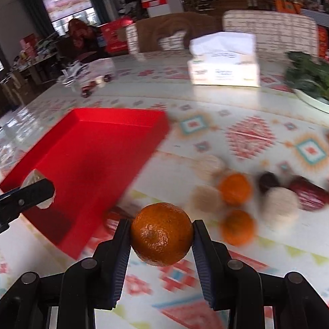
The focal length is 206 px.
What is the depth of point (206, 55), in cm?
36.5
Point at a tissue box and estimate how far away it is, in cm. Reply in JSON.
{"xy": [224, 67], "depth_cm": 34.7}
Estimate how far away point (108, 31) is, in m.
2.303
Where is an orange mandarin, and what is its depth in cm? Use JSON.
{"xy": [161, 233], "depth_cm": 10.0}
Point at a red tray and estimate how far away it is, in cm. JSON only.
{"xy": [92, 158], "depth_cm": 31.6}
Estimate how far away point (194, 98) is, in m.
0.371
